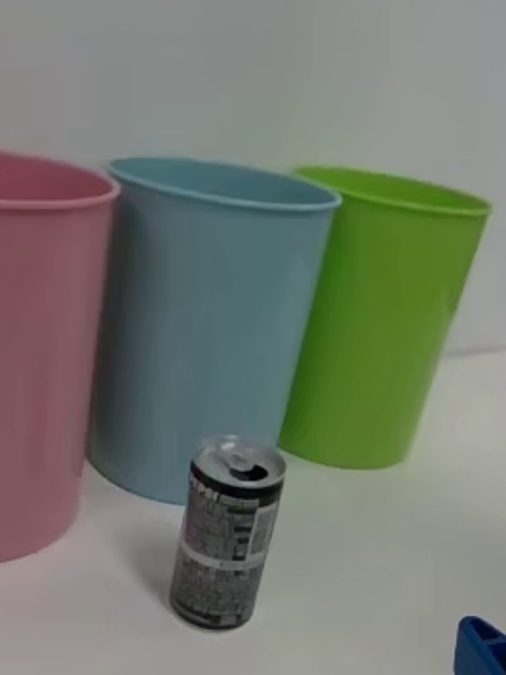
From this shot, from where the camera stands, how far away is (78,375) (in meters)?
0.442

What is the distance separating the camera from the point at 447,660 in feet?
1.388

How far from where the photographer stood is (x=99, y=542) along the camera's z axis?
0.481m

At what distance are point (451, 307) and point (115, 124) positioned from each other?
29.5 cm

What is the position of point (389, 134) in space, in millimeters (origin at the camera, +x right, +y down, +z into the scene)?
(123, -185, 733)

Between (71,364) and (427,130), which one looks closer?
(71,364)

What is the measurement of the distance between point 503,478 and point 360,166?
312 millimetres

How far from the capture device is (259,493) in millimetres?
389

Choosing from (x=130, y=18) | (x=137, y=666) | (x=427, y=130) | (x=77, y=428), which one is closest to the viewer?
(x=137, y=666)

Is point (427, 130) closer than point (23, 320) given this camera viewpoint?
No

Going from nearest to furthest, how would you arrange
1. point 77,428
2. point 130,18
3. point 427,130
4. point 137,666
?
point 137,666 < point 77,428 < point 130,18 < point 427,130

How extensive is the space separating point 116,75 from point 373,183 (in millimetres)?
261

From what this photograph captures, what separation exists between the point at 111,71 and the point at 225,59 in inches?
3.79

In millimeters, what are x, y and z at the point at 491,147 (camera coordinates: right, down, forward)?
(245, -193, 827)

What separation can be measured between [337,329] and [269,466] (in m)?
0.209

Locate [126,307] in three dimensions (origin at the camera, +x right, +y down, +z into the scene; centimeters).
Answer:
(-8.5, -2.0, 50.4)

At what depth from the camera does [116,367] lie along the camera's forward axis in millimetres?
523

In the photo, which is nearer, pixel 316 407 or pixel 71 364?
pixel 71 364

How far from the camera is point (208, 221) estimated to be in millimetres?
465

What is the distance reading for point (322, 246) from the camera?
20.52 inches

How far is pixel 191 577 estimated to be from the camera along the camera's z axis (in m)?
0.410

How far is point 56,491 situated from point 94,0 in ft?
1.077

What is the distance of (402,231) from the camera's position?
0.565 m
